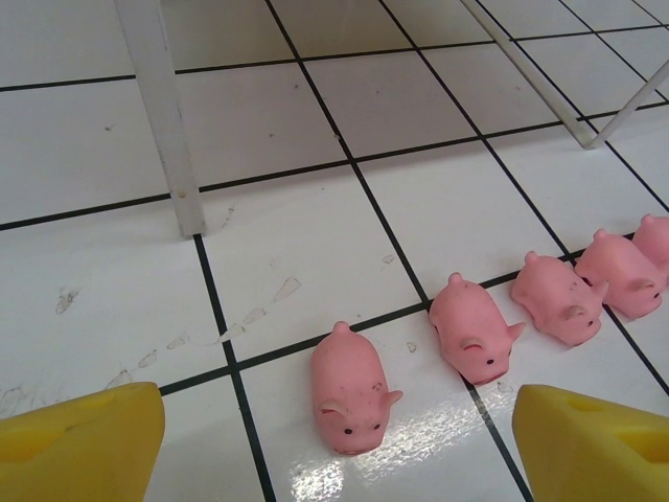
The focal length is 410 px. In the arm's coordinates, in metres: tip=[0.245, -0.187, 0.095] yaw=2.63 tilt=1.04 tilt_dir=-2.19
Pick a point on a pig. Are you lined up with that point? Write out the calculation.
Pig: pixel (350, 389)
Spot straight below the gripper: (297, 454)
Error right in the image ≈ 0.016 m
Error up in the image ≈ 0.020 m
Image right, in the arm's axes = (cos(yaw), sin(yaw)) = (cos(2.63), sin(2.63)) = (-0.872, 0.490)
Image up, in the arm's axes = (-sin(yaw), cos(yaw)) = (-0.490, -0.872)
Move = error right * image right + error up * image up = 0.016 * (-0.872, 0.490) + 0.020 * (-0.490, -0.872) = (-0.024, -0.010) m
Target = tip + move = (0.245, -0.187) + (-0.024, -0.010) = (0.221, -0.197) m
Length of the move = sqrt((-0.024)^2 + (-0.010)^2) = 0.026 m
Lined up (within 0.02 m)? 0.026 >= 0.02, so no
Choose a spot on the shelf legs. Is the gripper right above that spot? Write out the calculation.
Shelf legs: pixel (157, 116)
Spot straight below the gripper: (297, 454)
Error right in the image ≈ -0.063 m
Error up in the image ≈ 0.098 m
Image right, in the arm's axes = (cos(yaw), sin(yaw)) = (cos(2.63), sin(2.63)) = (-0.872, 0.490)
Image up, in the arm's axes = (-sin(yaw), cos(yaw)) = (-0.490, -0.872)
Move = error right * image right + error up * image up = -0.063 * (-0.872, 0.490) + 0.098 * (-0.490, -0.872) = (0.007, -0.116) m
Target = tip + move = (0.245, -0.187) + (0.007, -0.116) = (0.252, -0.303) m
Length of the move = sqrt(0.007^2 + (-0.116)^2) = 0.116 m
Lined up (within 0.02 m)? 0.116 >= 0.02, so no
